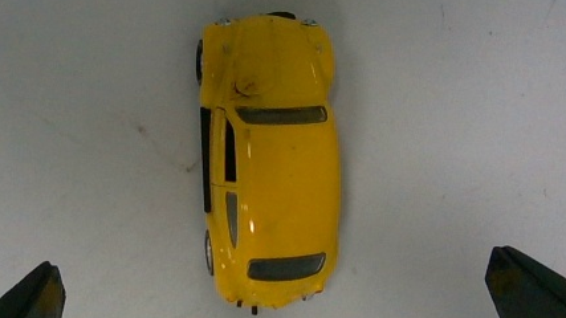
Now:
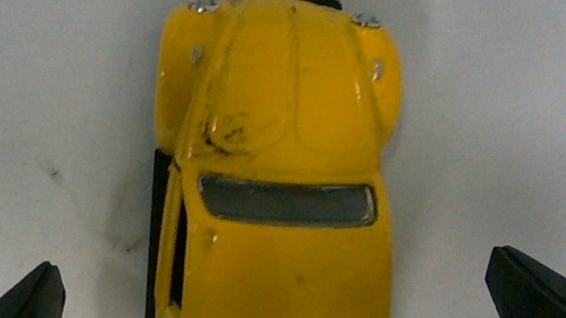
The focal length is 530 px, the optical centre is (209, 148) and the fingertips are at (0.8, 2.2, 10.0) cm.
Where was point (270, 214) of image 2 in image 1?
[275, 121]
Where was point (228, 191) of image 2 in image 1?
[251, 114]
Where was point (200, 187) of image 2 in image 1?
[237, 113]
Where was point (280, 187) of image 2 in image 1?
[277, 110]
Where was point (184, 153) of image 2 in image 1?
[224, 99]
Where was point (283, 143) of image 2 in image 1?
[275, 88]
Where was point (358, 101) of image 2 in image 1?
[311, 64]
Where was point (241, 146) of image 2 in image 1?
[254, 92]
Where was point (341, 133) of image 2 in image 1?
[303, 82]
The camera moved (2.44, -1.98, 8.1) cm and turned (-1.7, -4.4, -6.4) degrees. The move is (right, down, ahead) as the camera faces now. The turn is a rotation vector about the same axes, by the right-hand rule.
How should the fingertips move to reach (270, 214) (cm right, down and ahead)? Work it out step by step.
In image 1: (275, 121)
Lens distortion: small
Corrected for the turn = (275, 121) rotated by (1.7, 4.4, 6.4) degrees = (320, 115)
Disparity in y = 115 - 214 = -99 px
Pixels from centre = 115 - 148 = -33 px
Depth = (focal length * move down - pixels from centre * move ahead) / disparity = (530 * (-1.98) - (-33) * 8.1) / (-99) = (-1049.4 - (-267.3)) / (-99) = -782.1 / (-99) = 7.9 cm
Right of the camera = (x - centre x) * depth / focal length = (270 - 209) * 7.9 / 530 = 0.9 cm
Down from the camera = (y - centre y) * depth / focal length = (214 - 148) * 7.9 / 530 = 1.0 cm
Offset = (right, down, depth) - fingertips = (0.9, 1.0, 7.9) - (0.8, 2.2, 10.0) = (0.1, -1.2, -2.1) cm
Between the fingers? no
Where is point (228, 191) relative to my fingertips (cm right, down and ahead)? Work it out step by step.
In image 1: (251, 114)
Lens distortion: small
Corrected for the turn = (251, 114) rotated by (1.7, 4.4, 6.4) degrees = (297, 105)
Disparity in y = 105 - 191 = -86 px
Pixels from centre = 105 - 148 = -43 px
Depth = (focal length * move down - pixels from centre * move ahead) / disparity = (530 * (-1.98) - (-43) * 8.1) / (-86) = (-1049.4 - (-348.3)) / (-86) = -701.1 / (-86) = 8.2 cm
Right of the camera = (x - centre x) * depth / focal length = (228 - 209) * 8.2 / 530 = 0.3 cm
Down from the camera = (y - centre y) * depth / focal length = (191 - 148) * 8.2 / 530 = 0.7 cm
Offset = (right, down, depth) - fingertips = (0.3, 0.7, 8.2) - (0.8, 2.2, 10.0) = (-0.5, -1.5, -1.8) cm
Between the fingers? no
